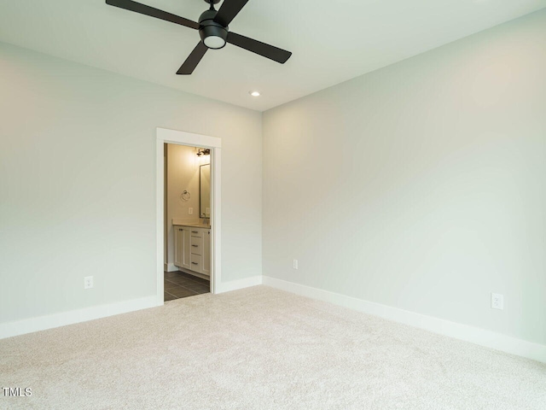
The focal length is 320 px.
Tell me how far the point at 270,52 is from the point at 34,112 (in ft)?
7.23

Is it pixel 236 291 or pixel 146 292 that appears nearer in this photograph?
pixel 146 292

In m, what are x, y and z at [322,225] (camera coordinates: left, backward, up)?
(-0.59, -3.79, -0.24)

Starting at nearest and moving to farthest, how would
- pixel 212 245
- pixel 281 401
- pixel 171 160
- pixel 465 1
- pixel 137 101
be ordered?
pixel 281 401 < pixel 465 1 < pixel 137 101 < pixel 212 245 < pixel 171 160

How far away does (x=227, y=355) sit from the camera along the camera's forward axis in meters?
2.36

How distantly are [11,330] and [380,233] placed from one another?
3465 millimetres

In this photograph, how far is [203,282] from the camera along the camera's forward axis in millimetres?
4758

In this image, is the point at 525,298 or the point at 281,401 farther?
the point at 525,298

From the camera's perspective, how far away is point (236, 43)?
2199 mm

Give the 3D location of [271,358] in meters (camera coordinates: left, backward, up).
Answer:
(0.01, -2.32, -1.13)

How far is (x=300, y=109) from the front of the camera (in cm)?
405

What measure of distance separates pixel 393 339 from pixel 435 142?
1754 mm

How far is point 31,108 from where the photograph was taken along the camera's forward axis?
9.23ft

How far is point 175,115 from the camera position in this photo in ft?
12.3

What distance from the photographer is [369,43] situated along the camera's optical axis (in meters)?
2.73

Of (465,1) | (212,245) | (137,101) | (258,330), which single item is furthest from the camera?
(212,245)

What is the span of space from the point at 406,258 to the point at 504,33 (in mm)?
1990

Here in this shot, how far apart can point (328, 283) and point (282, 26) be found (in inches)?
106

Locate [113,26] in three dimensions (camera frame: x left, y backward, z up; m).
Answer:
(1.24, -2.46, 1.38)

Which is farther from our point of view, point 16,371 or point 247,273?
point 247,273

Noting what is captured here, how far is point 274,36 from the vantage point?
260cm

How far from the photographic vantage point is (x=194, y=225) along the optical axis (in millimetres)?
5137

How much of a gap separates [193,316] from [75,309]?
1.11 meters
